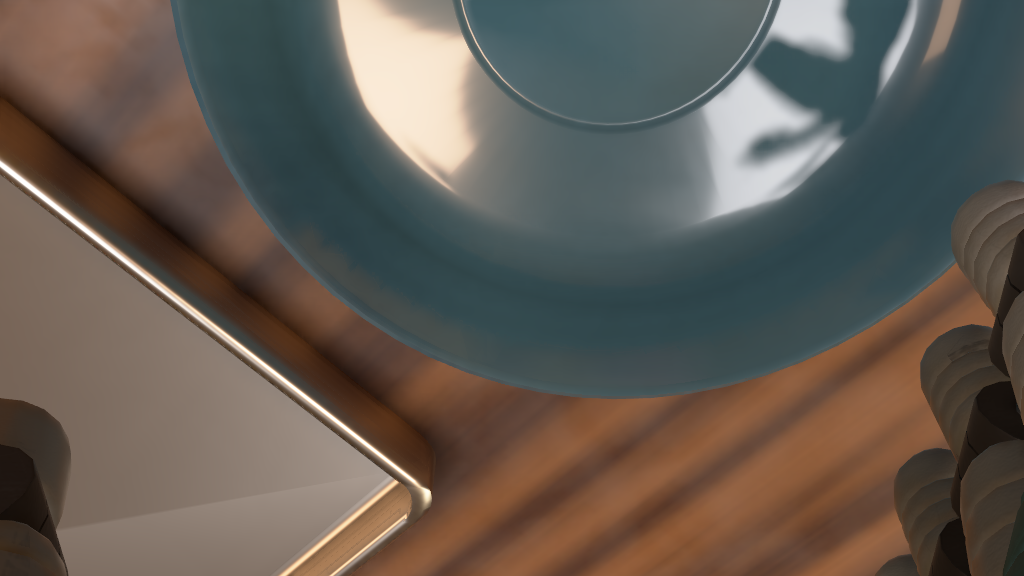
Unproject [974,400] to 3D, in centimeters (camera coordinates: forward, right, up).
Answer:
(11.7, 6.0, -1.5)

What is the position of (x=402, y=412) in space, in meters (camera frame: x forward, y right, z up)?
(0.394, -0.048, -0.055)

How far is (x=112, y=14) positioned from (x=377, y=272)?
136mm

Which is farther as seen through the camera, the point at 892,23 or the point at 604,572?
the point at 604,572

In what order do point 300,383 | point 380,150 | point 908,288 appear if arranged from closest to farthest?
point 908,288
point 380,150
point 300,383

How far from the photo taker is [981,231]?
11.9 cm

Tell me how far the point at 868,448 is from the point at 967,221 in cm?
31.0

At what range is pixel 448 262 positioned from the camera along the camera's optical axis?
317mm

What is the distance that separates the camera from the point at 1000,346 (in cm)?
10.9

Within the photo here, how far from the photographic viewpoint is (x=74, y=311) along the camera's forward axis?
361 mm

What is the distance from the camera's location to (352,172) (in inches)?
12.01

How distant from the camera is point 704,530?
42.5 centimetres

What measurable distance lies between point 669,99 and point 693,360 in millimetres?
96

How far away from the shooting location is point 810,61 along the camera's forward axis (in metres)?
0.313

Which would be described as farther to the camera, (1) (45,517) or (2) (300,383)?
(2) (300,383)

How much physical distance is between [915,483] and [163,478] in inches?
13.43

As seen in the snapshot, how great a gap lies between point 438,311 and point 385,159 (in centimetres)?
5.8

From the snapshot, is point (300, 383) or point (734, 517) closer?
point (300, 383)

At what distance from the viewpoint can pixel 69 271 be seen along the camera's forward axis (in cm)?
35.3

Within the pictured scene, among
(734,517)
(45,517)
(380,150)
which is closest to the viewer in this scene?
(45,517)

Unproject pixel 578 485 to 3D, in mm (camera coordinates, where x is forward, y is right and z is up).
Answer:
(413, 31, -91)

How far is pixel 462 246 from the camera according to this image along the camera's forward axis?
0.323 m

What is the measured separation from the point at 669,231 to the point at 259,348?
162mm
